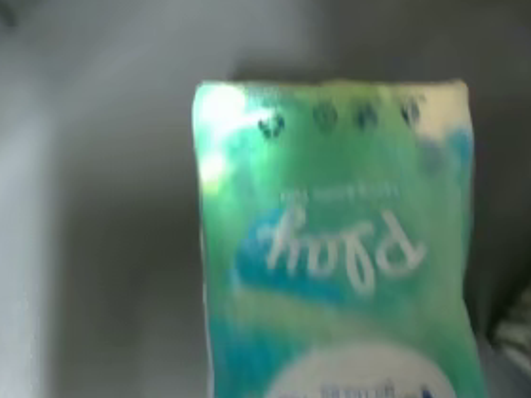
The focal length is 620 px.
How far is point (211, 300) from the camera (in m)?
0.111
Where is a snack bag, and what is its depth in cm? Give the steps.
Location: (332, 162)
Endpoints: (206, 287), (463, 267)
Span in the image = sqrt((463 - 206)^2 + (287 - 267)^2) = 258 px
Real span: about 4.8 cm
Distance = focal length * real span / span in the image = 620 * 4.8 / 258 = 11.5 cm
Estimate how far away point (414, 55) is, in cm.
14.9
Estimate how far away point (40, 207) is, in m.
0.133
